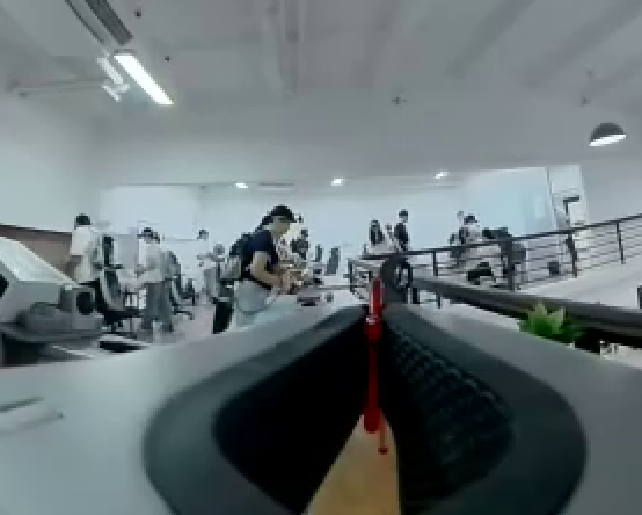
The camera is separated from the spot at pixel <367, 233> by 578.0cm.
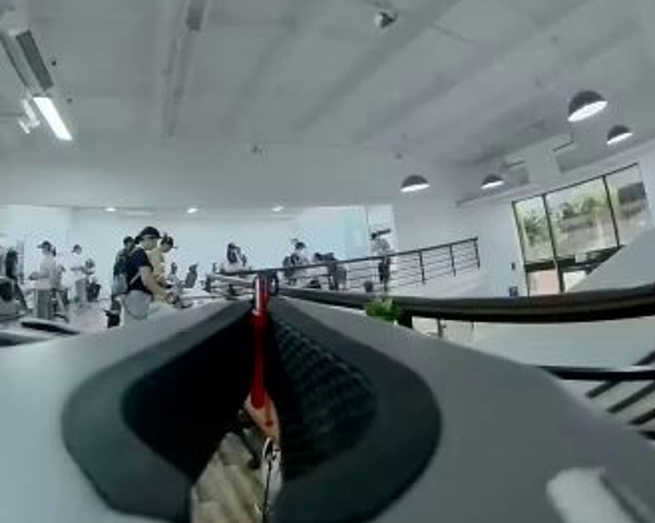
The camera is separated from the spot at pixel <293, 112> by 480.0cm.
